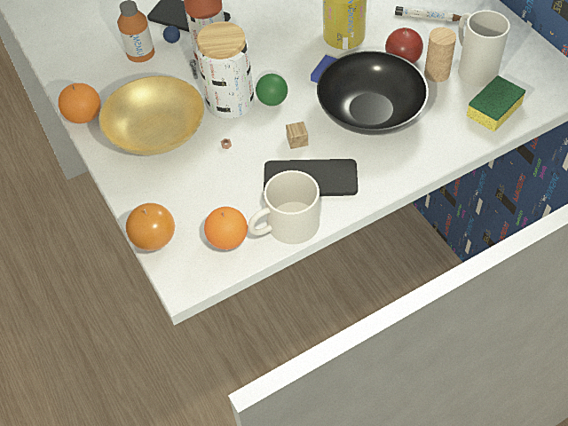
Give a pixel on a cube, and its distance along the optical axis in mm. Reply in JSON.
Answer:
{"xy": [296, 135], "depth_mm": 1235}

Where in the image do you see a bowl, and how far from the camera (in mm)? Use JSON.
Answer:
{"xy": [372, 92], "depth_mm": 1322}

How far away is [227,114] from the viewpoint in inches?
50.84

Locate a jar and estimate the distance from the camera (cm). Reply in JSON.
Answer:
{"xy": [225, 69], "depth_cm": 120.7}

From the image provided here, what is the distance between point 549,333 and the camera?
3.667 ft

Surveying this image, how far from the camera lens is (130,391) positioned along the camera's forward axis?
1948 millimetres

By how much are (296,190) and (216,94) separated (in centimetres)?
23.2

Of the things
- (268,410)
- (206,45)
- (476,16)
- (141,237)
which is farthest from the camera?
(476,16)

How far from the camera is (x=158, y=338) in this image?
2.03 meters

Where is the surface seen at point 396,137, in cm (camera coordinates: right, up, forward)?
(19.3, 13.0, 126.3)

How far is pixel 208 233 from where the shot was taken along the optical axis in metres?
1.11

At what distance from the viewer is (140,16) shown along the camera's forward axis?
4.406ft

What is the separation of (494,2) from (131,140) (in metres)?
0.77

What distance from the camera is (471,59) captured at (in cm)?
128.5

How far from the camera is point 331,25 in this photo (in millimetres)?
1355

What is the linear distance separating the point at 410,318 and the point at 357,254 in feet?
4.61

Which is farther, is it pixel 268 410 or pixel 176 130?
pixel 176 130

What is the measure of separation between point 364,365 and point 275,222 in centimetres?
37.0

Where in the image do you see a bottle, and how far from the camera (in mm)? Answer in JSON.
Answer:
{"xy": [135, 33], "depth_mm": 1347}

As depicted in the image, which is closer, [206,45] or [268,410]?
[268,410]

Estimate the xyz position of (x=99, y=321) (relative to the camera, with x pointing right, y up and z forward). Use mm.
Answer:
(-509, -301, 2075)
